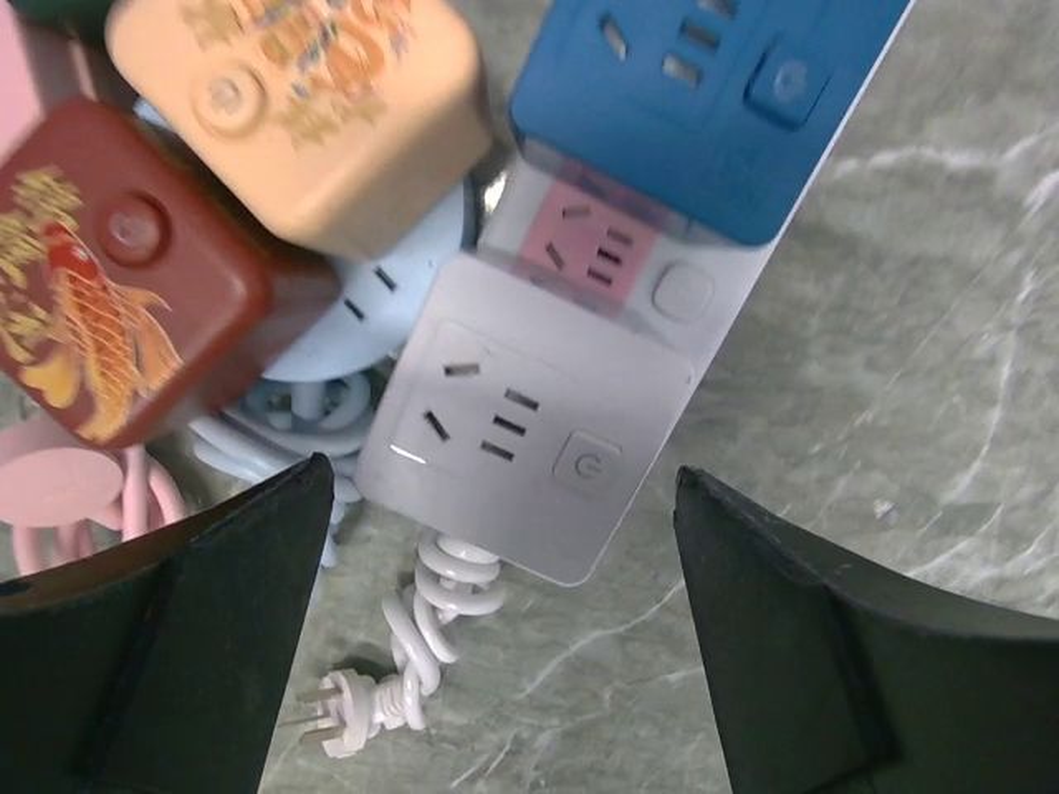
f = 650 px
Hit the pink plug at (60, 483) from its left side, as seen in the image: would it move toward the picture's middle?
yes
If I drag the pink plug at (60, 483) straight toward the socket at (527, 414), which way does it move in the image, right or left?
right
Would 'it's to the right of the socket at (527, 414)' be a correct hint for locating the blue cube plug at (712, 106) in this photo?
yes
